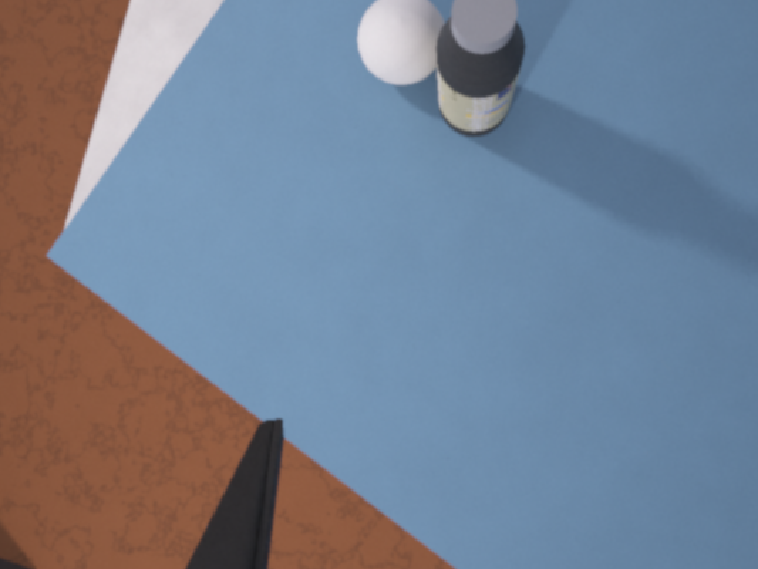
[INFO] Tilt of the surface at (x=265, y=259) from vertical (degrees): 90
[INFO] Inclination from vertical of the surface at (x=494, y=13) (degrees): 90
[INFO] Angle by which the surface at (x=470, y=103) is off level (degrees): 90
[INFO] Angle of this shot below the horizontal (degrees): 84
